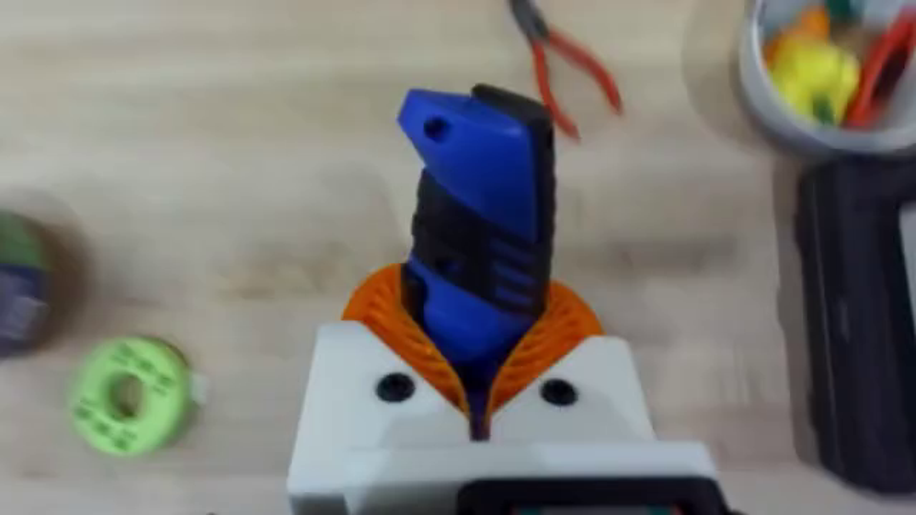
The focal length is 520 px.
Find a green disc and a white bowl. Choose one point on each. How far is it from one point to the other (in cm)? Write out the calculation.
Green disc: pixel (129, 396), depth ≈ 42.5 cm
White bowl: pixel (820, 79), depth ≈ 37.4 cm
Difference in the image plane ≈ 58.1 cm
Depth difference = 42.5 - 37.4 = 5.1 cm
Total distance = √(difference in the image plane² + depth difference²) = √(58.1² + 5.1²) = 58.3 cm
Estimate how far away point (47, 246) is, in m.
0.44
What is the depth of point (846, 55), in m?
0.38
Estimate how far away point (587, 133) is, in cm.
44.1
